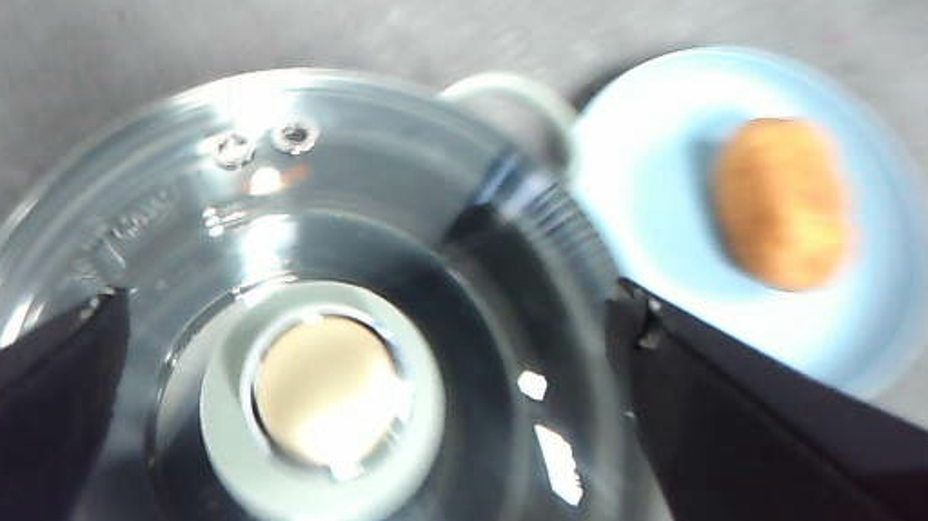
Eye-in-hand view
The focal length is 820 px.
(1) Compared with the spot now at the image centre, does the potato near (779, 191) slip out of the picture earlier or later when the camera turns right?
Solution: later
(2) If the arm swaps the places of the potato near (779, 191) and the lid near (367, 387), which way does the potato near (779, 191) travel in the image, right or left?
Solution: left
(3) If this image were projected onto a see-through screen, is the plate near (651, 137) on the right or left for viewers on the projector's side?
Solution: right
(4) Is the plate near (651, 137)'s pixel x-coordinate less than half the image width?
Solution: no
